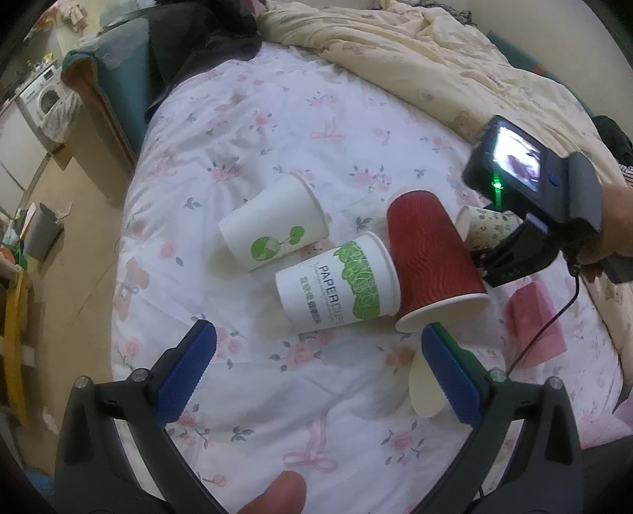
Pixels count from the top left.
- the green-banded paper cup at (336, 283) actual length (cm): 8.5
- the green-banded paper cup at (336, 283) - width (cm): 5.8
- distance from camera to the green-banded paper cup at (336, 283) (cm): 17.0
